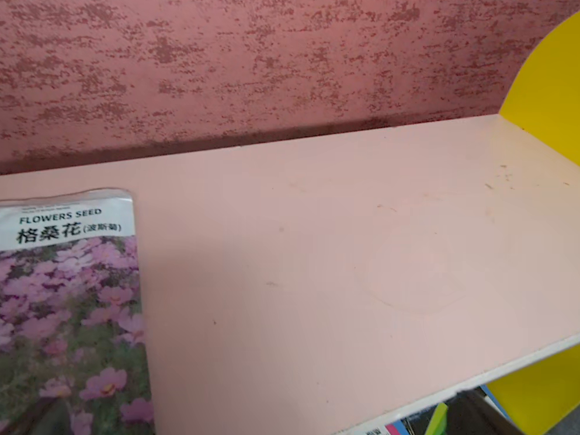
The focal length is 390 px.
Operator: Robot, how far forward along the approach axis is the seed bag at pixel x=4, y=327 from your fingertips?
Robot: Measured along the approach axis, the fingertips are short of the seed bag at pixel x=4, y=327 by 63 mm.
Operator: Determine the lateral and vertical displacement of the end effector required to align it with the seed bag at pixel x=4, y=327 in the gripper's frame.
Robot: The alignment correction needed for the seed bag at pixel x=4, y=327 in gripper coordinates is 107 mm to the left and 37 mm down.
